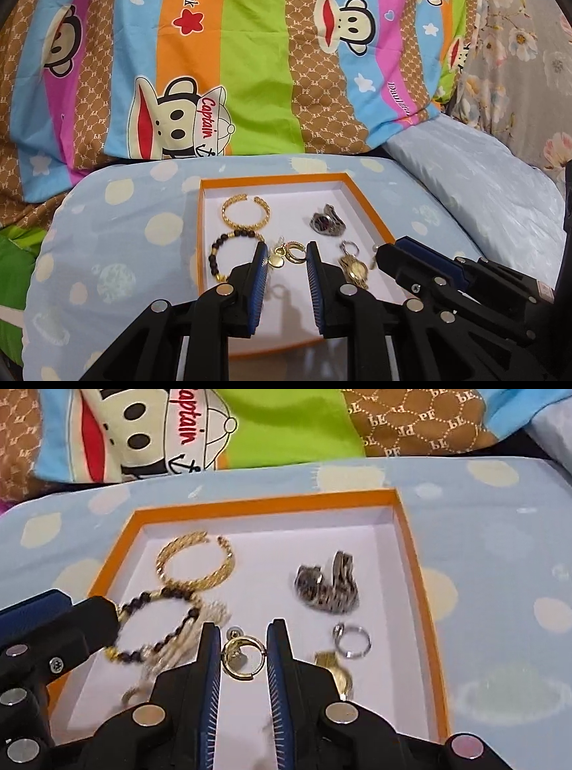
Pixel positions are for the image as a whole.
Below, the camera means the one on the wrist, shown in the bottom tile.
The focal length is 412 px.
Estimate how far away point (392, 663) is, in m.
0.210
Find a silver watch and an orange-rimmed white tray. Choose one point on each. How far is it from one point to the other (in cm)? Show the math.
Silver watch: pixel (324, 587), depth ~ 24.7 cm
Orange-rimmed white tray: pixel (419, 609), depth ~ 21.1 cm
Gap across the image ~ 4.9 cm
Depth gap = 24.7 - 21.1 = 3.6 cm
Total distance = sqrt(gap across the image**2 + depth gap**2) = sqrt(4.9**2 + 3.6**2) = 6.1 cm
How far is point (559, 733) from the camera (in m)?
0.146
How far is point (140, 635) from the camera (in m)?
0.264
